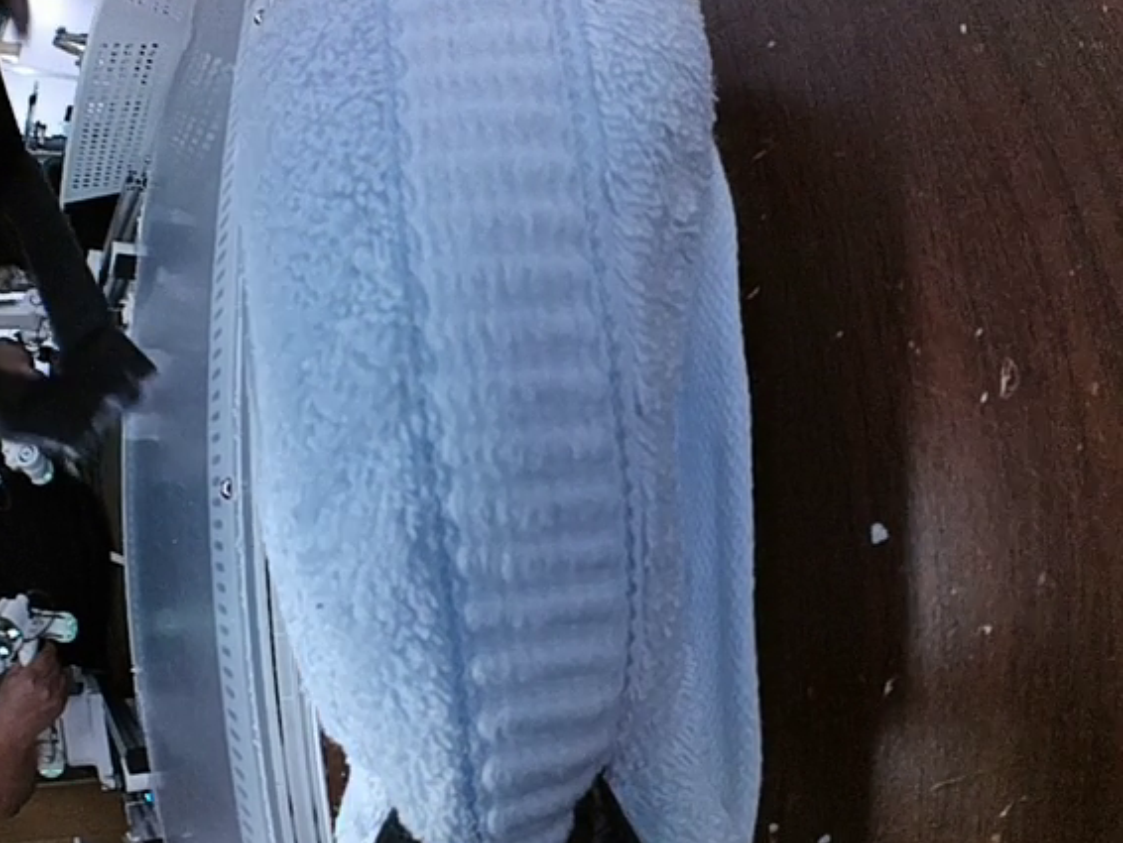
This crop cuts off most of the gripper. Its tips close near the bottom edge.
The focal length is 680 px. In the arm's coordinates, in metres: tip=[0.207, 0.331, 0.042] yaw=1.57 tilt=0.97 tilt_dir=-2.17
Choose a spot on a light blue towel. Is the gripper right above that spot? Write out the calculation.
Light blue towel: pixel (481, 199)
Where the gripper would land: (647, 751)
Error right in the picture ~ 0.024 m (measured in the arm's xy plane; from this camera angle, the point appears left of the landing spot)
Error up in the picture ~ 0.078 m
Picture right, in the arm's axes = (cos(yaw), sin(yaw)) = (cos(1.57), sin(1.57)) = (0.001, 1.000)
Picture up, in the arm's axes = (-sin(yaw), cos(yaw)) = (-1.000, 0.001)
Move = error right * picture right + error up * picture up = 0.024 * (0.001, 1.000) + 0.078 * (-1.000, 0.001) = (-0.078, 0.024) m
Goal = tip + move = (0.207, 0.331) + (-0.078, 0.024) = (0.129, 0.355) m
Length of the move = sqrt((-0.078)**2 + 0.024**2) = 0.082 m
Lined up (within 0.02 m)? 0.082 >= 0.02, so no
